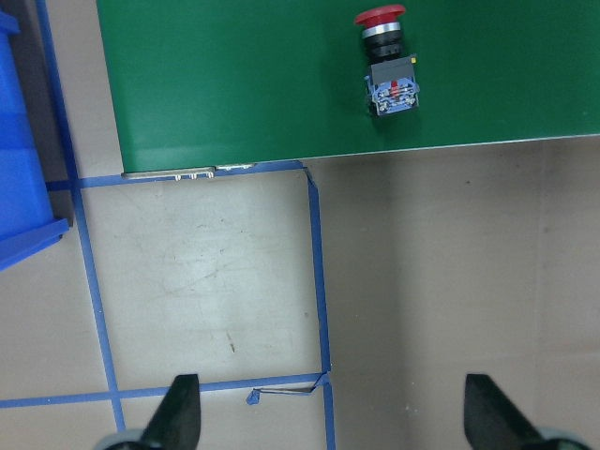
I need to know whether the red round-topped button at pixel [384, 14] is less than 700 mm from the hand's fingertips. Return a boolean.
True

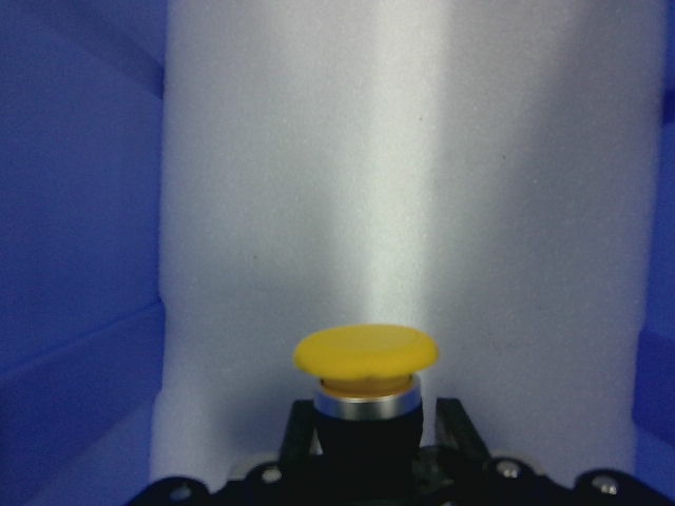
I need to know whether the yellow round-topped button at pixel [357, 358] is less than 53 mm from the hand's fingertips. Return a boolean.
True

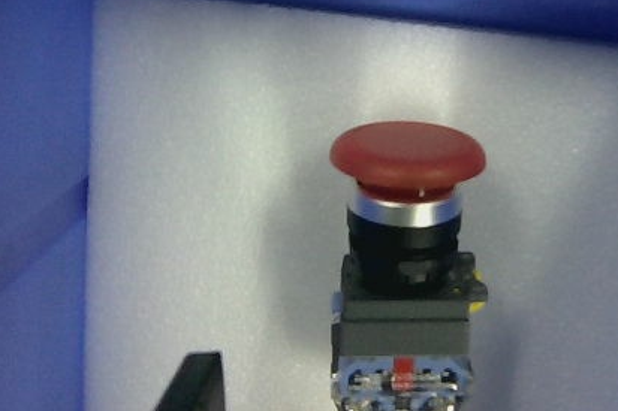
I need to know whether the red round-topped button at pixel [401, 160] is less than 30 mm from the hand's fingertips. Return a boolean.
False

